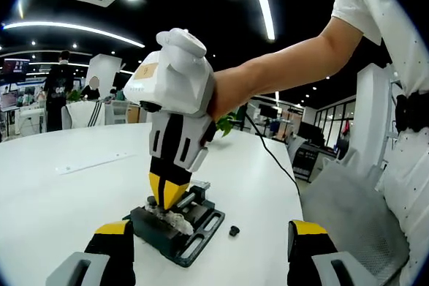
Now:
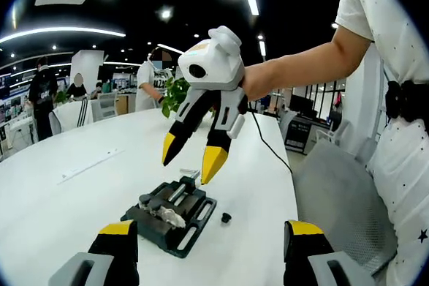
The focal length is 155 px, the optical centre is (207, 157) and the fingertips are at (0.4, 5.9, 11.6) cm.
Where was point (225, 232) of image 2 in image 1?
[232, 244]
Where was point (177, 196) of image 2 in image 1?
[186, 204]
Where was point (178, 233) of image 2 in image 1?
[184, 241]
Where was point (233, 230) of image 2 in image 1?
[241, 242]
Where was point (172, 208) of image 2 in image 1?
[181, 214]
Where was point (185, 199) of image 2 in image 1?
[193, 208]
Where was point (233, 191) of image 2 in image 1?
[242, 206]
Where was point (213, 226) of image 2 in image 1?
[220, 238]
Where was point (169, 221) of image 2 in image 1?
[176, 227]
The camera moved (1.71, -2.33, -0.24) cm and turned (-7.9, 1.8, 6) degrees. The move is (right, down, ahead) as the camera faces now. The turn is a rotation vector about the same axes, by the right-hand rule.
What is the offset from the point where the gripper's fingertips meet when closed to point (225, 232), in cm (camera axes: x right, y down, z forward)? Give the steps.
In image 1: (232, 244)
Lens distortion: too large to triangulate
Depth ≈ 25.8 cm
Right of the camera ≈ 3.3 cm
Down from the camera ≈ 13.7 cm
From the fingertips = (right, down, depth) − fingertips = (3.3, 13.7, 25.8) − (0.4, 5.9, 11.6) = (2.9, 7.8, 14.2) cm
Would closing now pinch that exact spot? no
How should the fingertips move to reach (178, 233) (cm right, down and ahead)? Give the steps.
In image 1: (184, 241)
Lens distortion: noticeable, but triangulation still works here
Corrected for the turn = (184, 241) rotated by (7.9, -1.8, -6) degrees = (188, 217)
Disparity in y = 217 − 233 = -16 px
Pixels from centre = 217 − 157 = 60 px
Depth = (focal length × move down − pixels from centre × move ahead) / disparity = (155 × (-2.33) − 60 × (-0.24)) / (-16) = (-361.15 − (-14.4)) / (-16) = -346.75 / (-16) = 21.7 cm
Right of the camera ≈ -4.5 cm
Down from the camera ≈ 11.9 cm
From the fingertips = (right, down, depth) − fingertips = (-4.5, 11.9, 21.7) − (0.4, 5.9, 11.6) = (-4.9, 6.0, 10.1) cm
Would closing now pinch that exact spot? no
